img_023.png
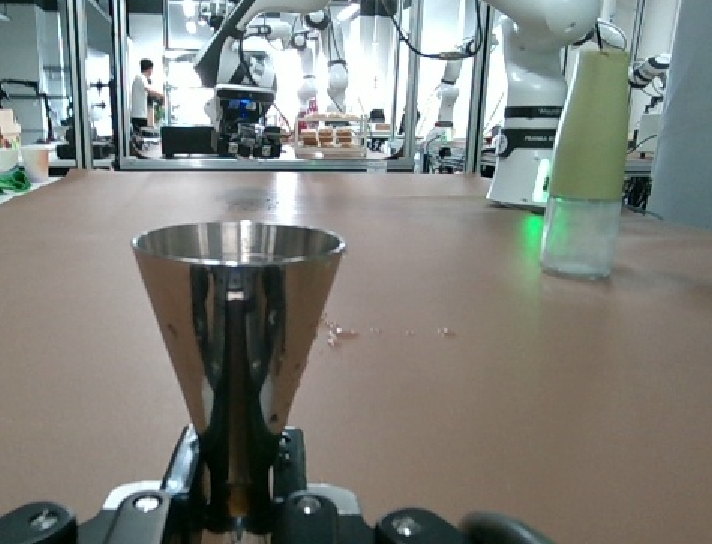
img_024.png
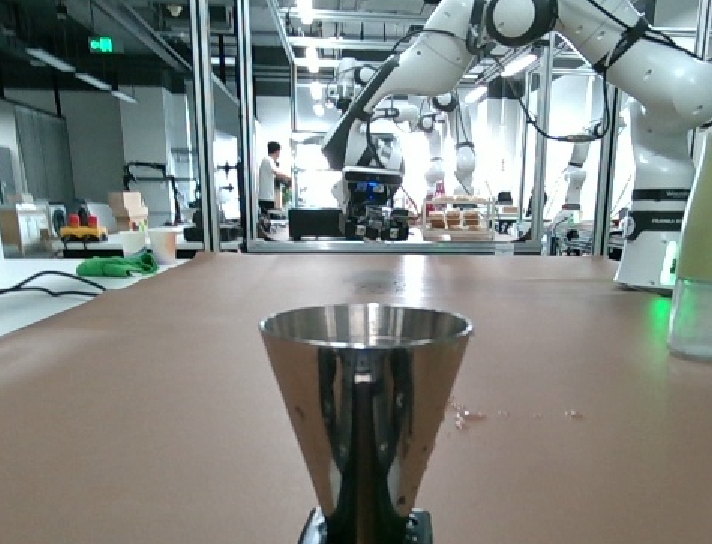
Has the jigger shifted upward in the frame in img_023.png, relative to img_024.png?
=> yes
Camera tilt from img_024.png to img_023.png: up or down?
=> down
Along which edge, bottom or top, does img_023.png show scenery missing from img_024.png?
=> bottom
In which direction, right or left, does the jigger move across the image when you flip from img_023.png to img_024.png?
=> right
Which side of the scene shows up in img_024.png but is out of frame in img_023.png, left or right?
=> left
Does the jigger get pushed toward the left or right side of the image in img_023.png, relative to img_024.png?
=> left
